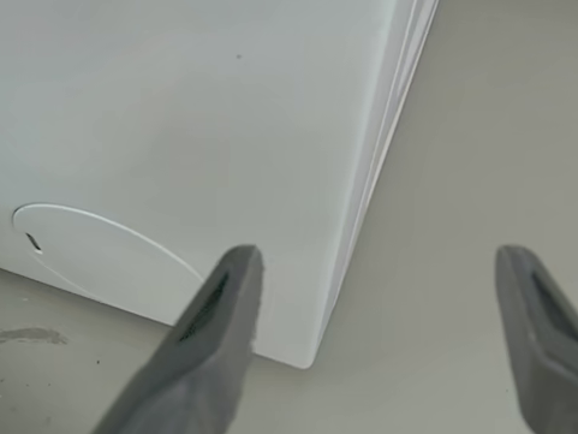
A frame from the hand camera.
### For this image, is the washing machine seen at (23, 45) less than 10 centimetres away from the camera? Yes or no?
No.

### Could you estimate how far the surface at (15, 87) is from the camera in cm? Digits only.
23.3

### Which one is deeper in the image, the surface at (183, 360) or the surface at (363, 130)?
surface at (363, 130)

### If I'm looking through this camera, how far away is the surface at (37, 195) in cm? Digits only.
29.6

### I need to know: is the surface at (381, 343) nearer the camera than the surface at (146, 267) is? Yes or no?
No.

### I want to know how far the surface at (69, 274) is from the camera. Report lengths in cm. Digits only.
36.6

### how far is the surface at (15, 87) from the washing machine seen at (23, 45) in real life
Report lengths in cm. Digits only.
2.6

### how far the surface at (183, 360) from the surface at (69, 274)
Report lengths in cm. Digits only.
30.3

